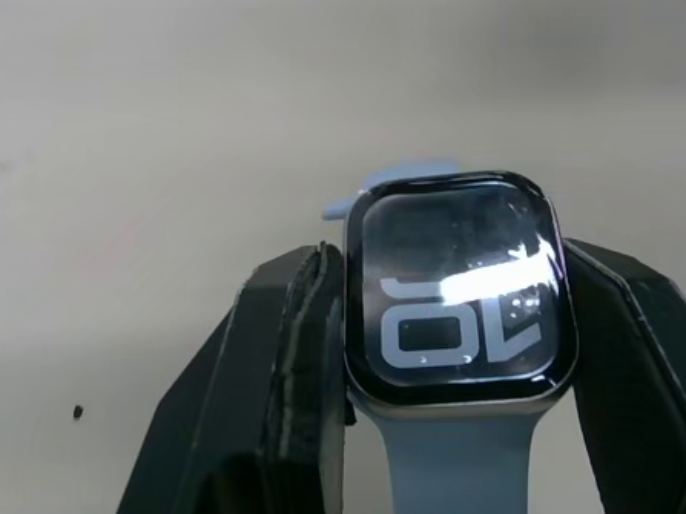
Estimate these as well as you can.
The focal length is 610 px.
What distance separates pixel [496, 434] from the camera? A rough figure will do. Tell me briefly. Approximately 9 cm.
Give the depth of pixel [433, 375] relative to the camera. A rough figure will do. Tell me briefly. 8 cm or so.
Straight-line distance, pixel [364, 266] to pixel [425, 470]? A rough figure will do. Answer in a sentence. It's about 3 cm.
Depth to pixel [292, 266], please. A rough figure will do. Tell me briefly. 9 cm, roughly.
What's the distance from my viewpoint to pixel [393, 355]? A rough figure will do. Answer in a sentence. It's roughly 9 cm from the lens.
